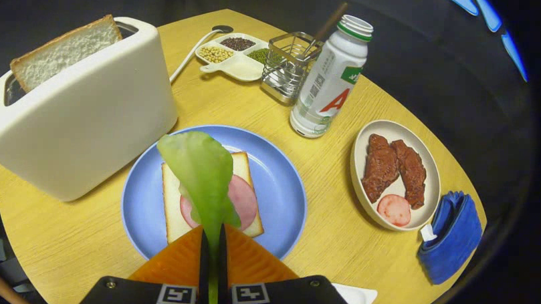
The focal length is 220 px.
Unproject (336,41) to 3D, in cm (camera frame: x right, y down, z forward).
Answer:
(7.8, -13.0, 19.9)

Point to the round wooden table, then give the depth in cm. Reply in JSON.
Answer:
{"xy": [68, 233], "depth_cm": 16.1}

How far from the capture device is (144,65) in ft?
0.525

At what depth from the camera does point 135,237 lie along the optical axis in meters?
0.174

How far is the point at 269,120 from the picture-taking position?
1.096 feet

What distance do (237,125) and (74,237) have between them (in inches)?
11.24

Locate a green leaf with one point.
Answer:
[203, 170]

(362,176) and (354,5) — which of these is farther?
(354,5)

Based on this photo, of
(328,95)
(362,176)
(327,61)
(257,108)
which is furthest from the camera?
(257,108)

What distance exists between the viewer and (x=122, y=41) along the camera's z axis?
5.20 inches

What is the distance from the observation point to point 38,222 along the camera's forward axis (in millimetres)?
148

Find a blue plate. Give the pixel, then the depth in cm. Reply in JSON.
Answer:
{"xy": [283, 186], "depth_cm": 26.0}

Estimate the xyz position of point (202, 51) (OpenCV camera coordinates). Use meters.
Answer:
(-0.127, -0.236, 0.384)

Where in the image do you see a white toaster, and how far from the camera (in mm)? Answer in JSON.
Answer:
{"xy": [81, 109], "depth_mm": 128}

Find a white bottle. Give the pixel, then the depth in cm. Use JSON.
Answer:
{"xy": [330, 77], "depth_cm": 22.8}

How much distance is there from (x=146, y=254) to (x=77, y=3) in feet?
2.777

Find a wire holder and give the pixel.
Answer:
(287, 66)

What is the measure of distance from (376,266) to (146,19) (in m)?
1.050

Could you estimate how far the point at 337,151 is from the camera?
331 mm

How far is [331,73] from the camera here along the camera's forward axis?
0.734ft

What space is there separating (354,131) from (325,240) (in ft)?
0.708

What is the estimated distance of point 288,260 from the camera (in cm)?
22.1

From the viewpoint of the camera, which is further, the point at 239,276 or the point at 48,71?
the point at 48,71
